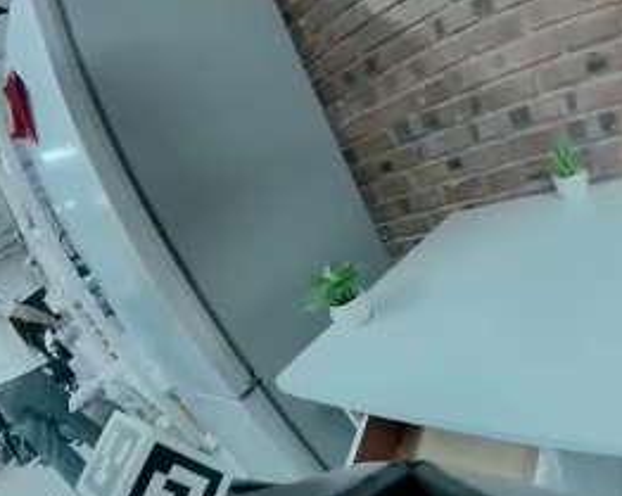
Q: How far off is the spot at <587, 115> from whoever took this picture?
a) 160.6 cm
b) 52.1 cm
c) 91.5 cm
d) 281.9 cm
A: b)
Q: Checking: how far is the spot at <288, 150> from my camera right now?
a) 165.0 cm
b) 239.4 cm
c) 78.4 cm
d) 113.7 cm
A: c)
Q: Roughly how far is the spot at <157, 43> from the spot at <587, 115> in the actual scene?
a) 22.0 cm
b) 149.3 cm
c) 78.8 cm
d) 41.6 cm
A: c)
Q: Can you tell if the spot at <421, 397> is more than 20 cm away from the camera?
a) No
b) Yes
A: b)
